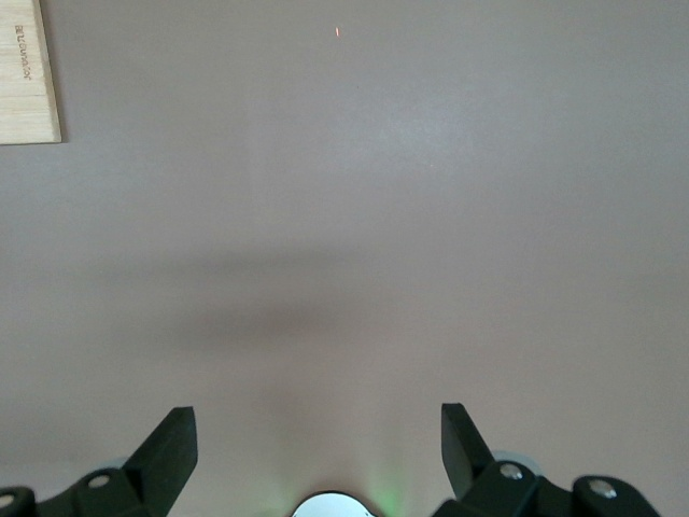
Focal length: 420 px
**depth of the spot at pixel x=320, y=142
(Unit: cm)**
61.5 centimetres

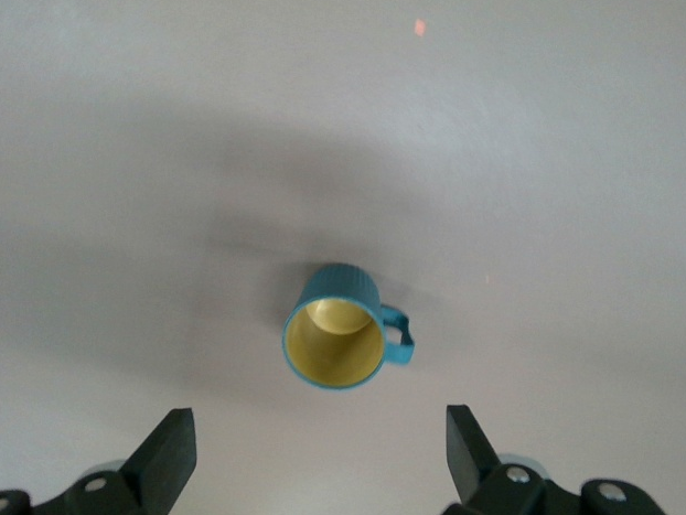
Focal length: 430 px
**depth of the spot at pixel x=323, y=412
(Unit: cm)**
46.2 centimetres

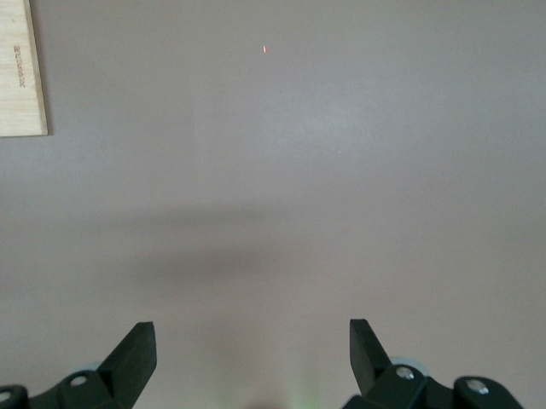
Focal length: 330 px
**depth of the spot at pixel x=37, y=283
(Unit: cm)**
66.8 centimetres

